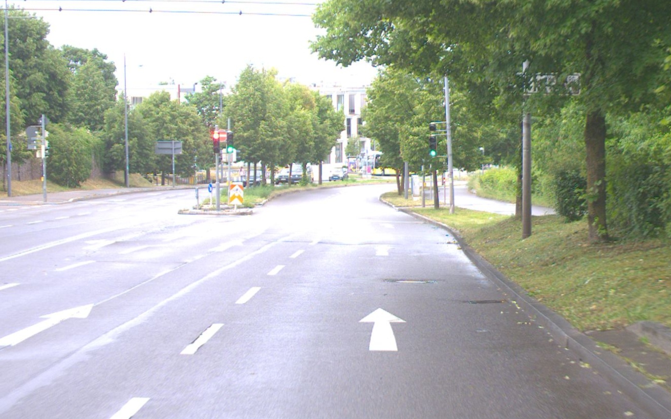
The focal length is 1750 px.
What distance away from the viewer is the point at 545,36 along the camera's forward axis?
74.6 feet

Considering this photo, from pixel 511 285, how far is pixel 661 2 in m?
4.47

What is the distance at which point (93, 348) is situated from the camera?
1568 cm

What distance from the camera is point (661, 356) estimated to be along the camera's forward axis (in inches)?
542

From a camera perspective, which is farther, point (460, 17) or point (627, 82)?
point (460, 17)

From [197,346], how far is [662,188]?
1082 centimetres

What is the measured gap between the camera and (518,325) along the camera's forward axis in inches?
721

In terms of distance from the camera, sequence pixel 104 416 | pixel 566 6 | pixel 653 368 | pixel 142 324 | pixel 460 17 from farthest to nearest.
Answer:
pixel 460 17, pixel 566 6, pixel 142 324, pixel 653 368, pixel 104 416

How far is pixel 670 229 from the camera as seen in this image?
2505 centimetres

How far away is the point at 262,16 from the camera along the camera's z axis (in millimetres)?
49797

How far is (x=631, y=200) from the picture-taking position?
2754 centimetres

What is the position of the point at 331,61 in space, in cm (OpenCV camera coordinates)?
(-8, -325, 3865)

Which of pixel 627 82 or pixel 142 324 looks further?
pixel 627 82

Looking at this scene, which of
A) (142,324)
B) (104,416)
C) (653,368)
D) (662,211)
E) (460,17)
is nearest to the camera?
(104,416)

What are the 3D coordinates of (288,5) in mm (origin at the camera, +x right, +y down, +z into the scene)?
(-1162, -5019, 43585)

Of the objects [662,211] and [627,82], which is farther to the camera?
[662,211]

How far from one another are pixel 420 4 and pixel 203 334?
10092 mm

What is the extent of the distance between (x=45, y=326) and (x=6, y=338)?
1302 mm

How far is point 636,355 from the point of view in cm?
1379

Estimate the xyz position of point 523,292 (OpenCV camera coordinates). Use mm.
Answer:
(2421, 1062, 22558)

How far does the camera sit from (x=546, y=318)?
18.5 meters

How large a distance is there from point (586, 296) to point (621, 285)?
41 cm

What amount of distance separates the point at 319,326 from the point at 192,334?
157 cm
